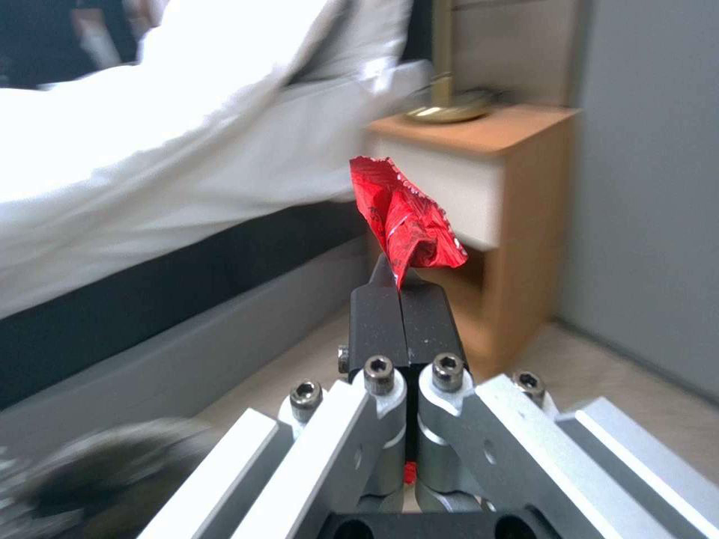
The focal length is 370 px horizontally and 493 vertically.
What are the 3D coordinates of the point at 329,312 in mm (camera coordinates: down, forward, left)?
(104, 1152, 99)

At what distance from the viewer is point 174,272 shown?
791mm

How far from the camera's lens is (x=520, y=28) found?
833mm

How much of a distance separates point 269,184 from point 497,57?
605 mm

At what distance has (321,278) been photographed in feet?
3.561

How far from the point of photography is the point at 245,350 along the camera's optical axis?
0.942 m

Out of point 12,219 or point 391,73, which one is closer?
point 12,219

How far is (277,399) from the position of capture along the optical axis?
0.922m

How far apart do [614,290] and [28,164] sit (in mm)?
1159

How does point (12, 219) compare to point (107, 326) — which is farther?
point (107, 326)

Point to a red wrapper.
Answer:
[404, 221]

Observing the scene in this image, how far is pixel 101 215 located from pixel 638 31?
101.6 centimetres

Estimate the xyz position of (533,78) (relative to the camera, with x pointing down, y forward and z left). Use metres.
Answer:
(-0.334, 0.844, -0.403)

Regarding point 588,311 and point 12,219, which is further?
point 588,311

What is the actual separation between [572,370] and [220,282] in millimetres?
854

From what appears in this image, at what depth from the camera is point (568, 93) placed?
0.801m

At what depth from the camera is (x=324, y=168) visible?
92.1cm

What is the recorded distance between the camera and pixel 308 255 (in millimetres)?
1013
